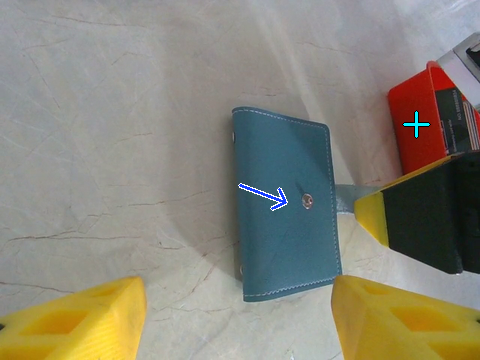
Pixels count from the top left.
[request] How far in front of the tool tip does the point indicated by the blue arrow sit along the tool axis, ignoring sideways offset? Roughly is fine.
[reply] 8 cm
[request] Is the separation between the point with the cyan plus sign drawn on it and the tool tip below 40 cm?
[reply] Yes
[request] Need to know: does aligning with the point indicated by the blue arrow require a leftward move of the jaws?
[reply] No
